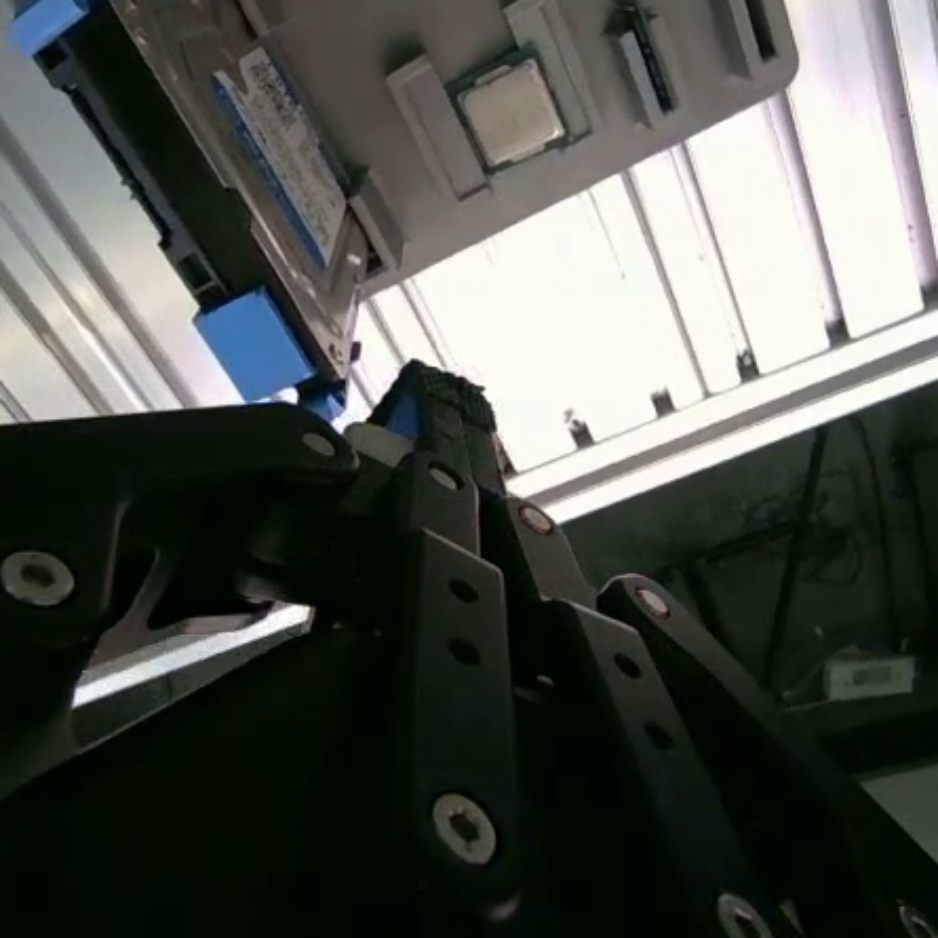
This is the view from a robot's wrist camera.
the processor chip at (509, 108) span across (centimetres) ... 3.0
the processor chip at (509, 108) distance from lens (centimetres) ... 31.0
